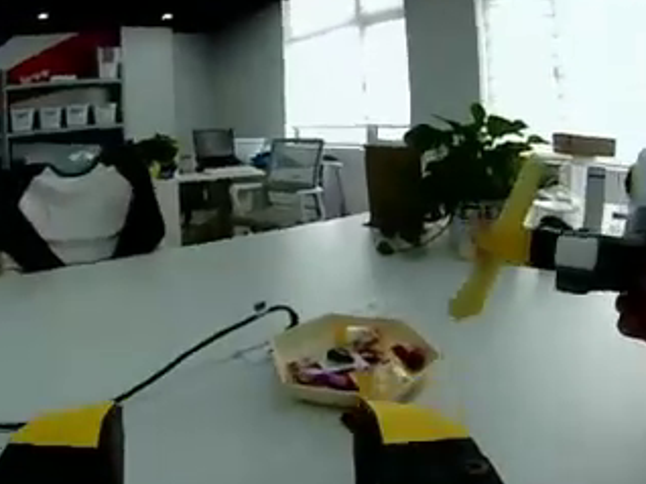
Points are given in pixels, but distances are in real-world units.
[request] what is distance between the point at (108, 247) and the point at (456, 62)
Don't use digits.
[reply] Two hundred fifty centimetres
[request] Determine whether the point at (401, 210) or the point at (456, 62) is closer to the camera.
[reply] The point at (401, 210)
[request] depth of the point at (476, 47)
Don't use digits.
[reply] Two hundred forty-seven centimetres
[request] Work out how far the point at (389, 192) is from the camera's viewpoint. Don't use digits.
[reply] One hundred twenty centimetres
